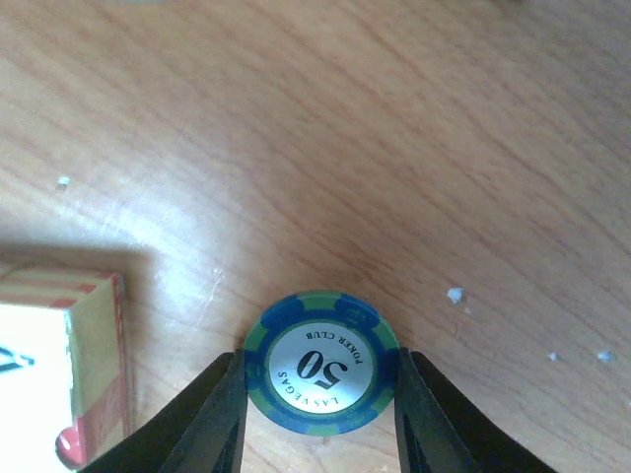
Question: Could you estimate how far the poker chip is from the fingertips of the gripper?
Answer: ~10 mm

